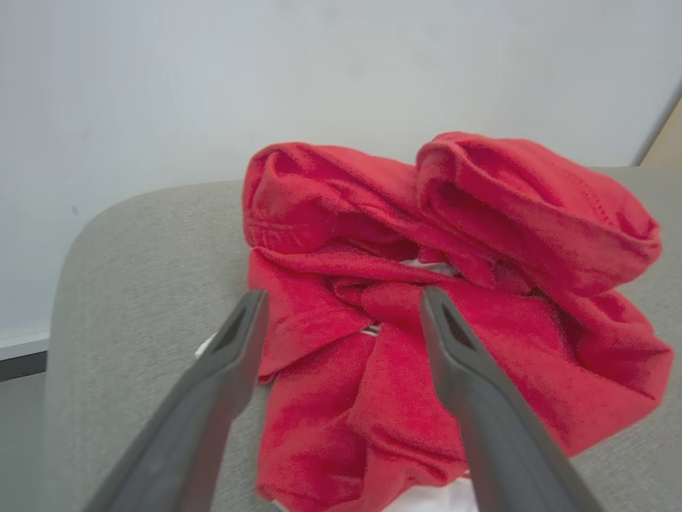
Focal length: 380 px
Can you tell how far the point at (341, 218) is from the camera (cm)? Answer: 18.0 cm
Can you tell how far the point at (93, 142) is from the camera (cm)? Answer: 42.2 cm
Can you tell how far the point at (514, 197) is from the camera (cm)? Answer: 14.1 cm
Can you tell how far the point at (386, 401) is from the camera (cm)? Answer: 13.3 cm
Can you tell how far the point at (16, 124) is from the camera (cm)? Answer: 38.8 cm
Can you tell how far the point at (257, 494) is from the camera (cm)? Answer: 13.6 cm
